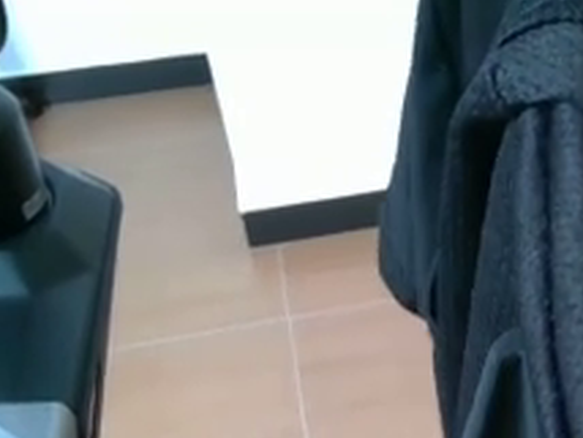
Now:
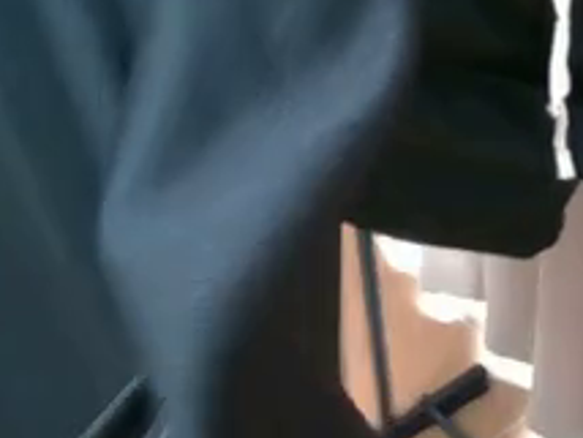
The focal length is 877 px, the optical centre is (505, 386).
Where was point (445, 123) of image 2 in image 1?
out of view
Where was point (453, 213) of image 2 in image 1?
out of view
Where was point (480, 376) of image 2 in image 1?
out of view
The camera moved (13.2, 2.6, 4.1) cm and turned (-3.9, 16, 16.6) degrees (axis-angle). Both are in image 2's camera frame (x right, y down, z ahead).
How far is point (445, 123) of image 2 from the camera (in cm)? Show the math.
In image 1: out of view, so can't triangulate
Estimated depth ≈ 61.4 cm
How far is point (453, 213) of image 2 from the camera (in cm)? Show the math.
In image 1: out of view, so can't triangulate
Estimated depth ≈ 72.3 cm
